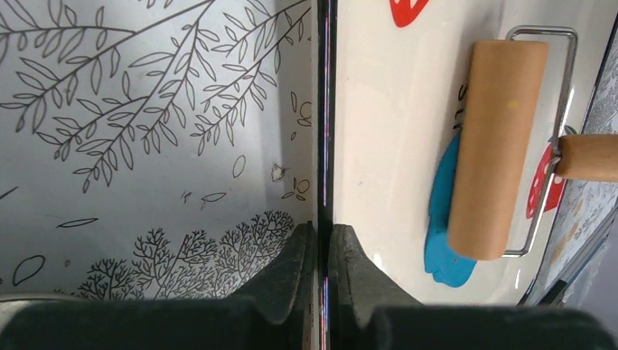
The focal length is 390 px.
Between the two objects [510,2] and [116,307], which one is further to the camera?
[510,2]

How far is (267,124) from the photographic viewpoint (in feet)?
0.41

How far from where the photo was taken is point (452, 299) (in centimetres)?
27.1

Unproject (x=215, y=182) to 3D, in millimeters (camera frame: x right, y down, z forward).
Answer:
(-29, 2, 122)

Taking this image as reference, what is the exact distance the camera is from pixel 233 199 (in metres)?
0.13

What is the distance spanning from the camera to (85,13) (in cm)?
8.8

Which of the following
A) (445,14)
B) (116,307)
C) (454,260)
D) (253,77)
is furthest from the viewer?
(454,260)

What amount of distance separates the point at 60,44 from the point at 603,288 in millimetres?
872

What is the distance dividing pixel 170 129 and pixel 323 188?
0.06 metres

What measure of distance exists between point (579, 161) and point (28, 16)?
0.21m

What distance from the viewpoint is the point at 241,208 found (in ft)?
0.43

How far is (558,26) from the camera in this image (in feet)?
0.71

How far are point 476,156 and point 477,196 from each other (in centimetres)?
2.0

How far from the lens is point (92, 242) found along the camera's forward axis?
0.345ft

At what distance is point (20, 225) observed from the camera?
93mm

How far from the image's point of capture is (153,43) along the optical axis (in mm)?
98

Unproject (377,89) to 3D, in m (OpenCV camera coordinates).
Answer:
(0.027, -0.033, 0.150)

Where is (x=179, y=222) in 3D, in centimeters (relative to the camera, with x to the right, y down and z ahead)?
(-3.9, 1.4, 11.9)

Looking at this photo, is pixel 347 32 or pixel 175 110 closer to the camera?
pixel 175 110

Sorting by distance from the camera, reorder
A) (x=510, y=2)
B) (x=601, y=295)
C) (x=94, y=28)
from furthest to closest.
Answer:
(x=601, y=295) → (x=510, y=2) → (x=94, y=28)

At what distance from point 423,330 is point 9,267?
0.10m

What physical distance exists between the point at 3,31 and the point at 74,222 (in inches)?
1.78

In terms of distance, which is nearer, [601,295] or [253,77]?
[253,77]
